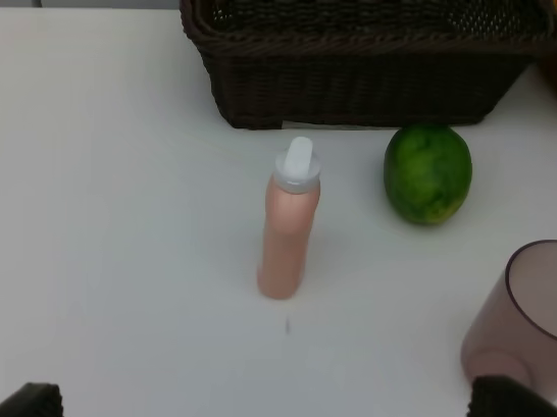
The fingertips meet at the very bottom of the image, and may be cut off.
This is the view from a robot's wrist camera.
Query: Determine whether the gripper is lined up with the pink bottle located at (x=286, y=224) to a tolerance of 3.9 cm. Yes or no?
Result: no
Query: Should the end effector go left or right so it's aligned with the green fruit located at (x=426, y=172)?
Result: right
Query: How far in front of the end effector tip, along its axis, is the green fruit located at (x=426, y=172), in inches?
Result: 13 in
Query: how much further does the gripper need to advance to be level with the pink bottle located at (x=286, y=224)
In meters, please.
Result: 0.24 m
